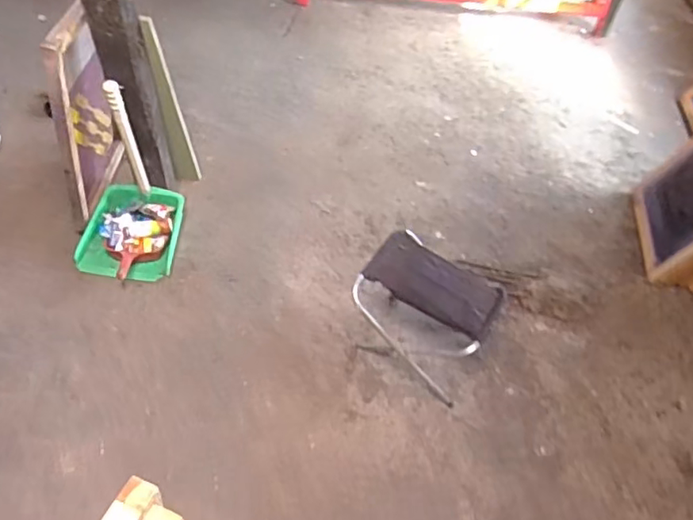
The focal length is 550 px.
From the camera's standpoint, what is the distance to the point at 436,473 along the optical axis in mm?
1375

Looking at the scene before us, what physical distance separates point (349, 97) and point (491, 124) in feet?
1.97

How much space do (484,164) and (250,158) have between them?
88.6 centimetres

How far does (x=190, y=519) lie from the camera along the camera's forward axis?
4.163 feet

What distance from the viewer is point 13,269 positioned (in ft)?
5.60

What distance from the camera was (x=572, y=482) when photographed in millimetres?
1420

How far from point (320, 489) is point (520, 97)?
1.74m

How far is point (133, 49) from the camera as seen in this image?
1.47 metres

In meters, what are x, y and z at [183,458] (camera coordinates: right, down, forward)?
(-0.401, 0.489, 1.359)

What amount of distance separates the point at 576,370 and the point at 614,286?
0.31m

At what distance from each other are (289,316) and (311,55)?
4.497 feet

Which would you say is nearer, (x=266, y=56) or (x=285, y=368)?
(x=285, y=368)

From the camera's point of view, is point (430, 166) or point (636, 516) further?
point (430, 166)

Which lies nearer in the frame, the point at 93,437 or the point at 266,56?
the point at 93,437

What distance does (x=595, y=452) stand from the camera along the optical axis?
4.749 feet

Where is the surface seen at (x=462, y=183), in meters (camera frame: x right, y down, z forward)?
(0.431, -0.284, 2.047)

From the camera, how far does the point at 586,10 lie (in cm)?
252.7

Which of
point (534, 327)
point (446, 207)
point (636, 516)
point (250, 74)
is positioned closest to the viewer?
point (636, 516)

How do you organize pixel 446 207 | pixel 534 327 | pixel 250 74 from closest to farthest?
pixel 534 327 < pixel 446 207 < pixel 250 74

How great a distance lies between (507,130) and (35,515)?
1991mm

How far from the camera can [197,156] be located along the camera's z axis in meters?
1.95

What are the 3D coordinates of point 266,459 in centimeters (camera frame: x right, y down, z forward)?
(-20.0, 50.0, 138.4)

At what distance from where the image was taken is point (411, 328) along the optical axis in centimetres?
163.2
